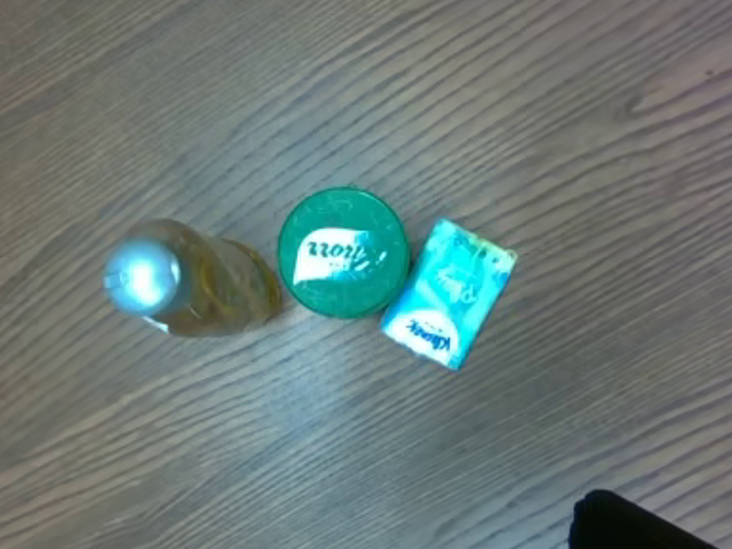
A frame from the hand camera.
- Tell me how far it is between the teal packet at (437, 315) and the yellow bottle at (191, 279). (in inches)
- roughly 6.4 inches
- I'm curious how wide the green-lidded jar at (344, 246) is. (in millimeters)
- I'd put it at 63 millimeters.
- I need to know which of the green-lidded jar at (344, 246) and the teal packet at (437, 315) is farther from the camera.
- The teal packet, it's more distant.
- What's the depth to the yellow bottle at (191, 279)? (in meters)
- Its depth is about 0.243 meters.
